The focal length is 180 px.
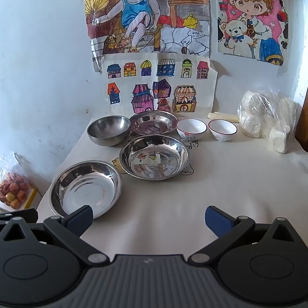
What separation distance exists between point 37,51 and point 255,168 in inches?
31.50

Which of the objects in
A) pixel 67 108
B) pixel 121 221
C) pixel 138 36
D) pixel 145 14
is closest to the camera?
pixel 121 221

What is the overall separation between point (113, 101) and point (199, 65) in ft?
1.04

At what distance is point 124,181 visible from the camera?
1.253 feet

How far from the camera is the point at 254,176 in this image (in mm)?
374

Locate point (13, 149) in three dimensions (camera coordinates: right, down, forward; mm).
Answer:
(-808, -42, 779)

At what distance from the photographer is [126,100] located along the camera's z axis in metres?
0.58

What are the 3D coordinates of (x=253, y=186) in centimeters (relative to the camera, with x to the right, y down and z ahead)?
(22.8, 7.2, 35.2)

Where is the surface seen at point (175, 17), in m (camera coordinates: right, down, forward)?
(0.064, -0.396, 0.395)

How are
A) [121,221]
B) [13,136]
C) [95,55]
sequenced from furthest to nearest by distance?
1. [13,136]
2. [95,55]
3. [121,221]

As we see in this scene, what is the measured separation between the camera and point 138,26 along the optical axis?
16.49 inches

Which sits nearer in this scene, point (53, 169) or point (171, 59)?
point (171, 59)

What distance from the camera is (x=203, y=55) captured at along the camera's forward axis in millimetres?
462

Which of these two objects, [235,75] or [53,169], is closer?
[235,75]

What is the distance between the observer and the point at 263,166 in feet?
1.31

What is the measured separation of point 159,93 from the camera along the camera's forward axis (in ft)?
1.83

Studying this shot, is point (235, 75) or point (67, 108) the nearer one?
point (235, 75)

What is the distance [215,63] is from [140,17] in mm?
269

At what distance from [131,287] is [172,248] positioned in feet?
0.84

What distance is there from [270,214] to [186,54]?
0.48 metres

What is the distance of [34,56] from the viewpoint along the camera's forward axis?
469 millimetres

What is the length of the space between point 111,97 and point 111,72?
0.09 metres

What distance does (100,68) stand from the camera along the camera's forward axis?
51.0 centimetres
